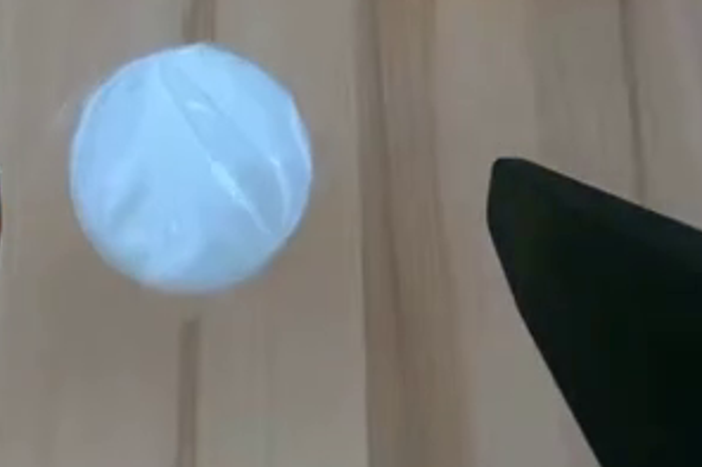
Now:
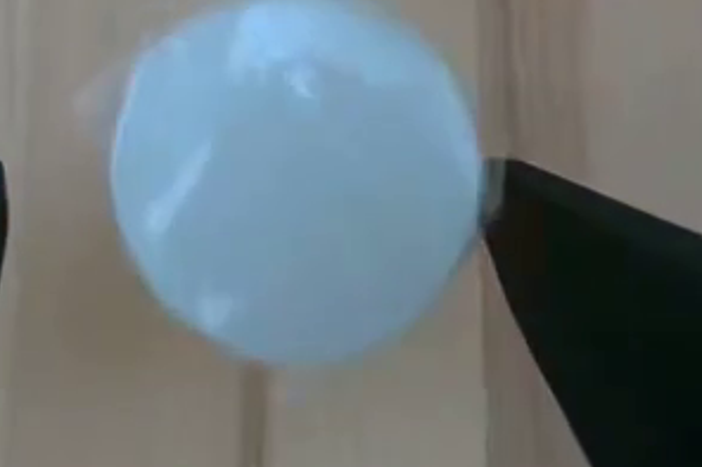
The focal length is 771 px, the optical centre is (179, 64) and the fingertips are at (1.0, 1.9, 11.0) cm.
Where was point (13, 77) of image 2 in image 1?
[0, 113]
